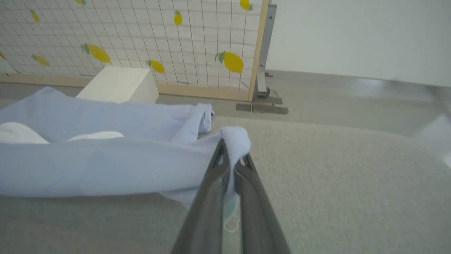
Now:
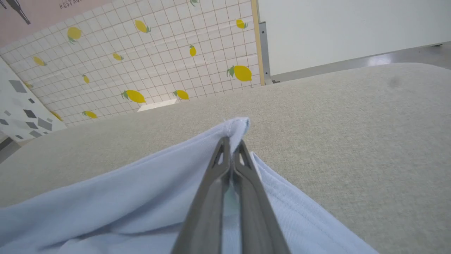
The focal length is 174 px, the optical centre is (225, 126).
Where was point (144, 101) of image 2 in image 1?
[110, 61]
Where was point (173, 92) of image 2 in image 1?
[146, 61]
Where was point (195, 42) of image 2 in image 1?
[182, 8]
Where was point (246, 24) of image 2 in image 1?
[251, 6]
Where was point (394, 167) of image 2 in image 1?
out of view
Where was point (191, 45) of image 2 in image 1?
[177, 11]
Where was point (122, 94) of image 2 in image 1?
[82, 46]
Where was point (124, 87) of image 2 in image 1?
[85, 39]
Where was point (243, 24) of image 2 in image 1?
[249, 5]
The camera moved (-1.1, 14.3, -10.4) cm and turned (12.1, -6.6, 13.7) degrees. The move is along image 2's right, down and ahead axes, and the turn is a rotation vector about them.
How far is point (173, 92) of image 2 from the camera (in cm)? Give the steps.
Match in image 1: (146, 61)
Lens distortion: small
Without the rotation = (146, 61) rotated by (-12.1, 6.6, -13.7) degrees = (164, 118)
Shift in y = 118 - 92 = 26 px
Pixels from centre = 118 - 126 = -8 px
Depth = (focal length * move down - pixels from centre * move ahead) / shift = (174 * 14.3 - (-8) * (-10.4)) / 26 = (2488.2 - 83.2) / 26 = 2405 / 26 = 92.5 cm
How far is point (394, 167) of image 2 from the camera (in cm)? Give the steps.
Match in image 1: out of view, so can't triangulate
Depth by eye ≈ 16.8 cm
